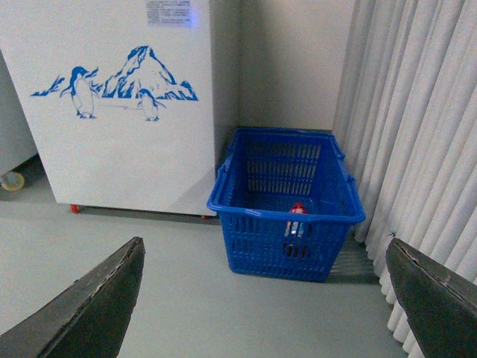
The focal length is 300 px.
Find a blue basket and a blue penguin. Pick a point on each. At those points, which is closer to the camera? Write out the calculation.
Blue basket: pixel (276, 168), depth ≈ 102.9 cm
Blue penguin: pixel (80, 89), depth ≈ 72.4 cm
Depths: 72.4 < 102.9
Answer: blue penguin
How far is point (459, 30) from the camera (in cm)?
44.9
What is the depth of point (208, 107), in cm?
72.3
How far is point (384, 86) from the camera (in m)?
0.689
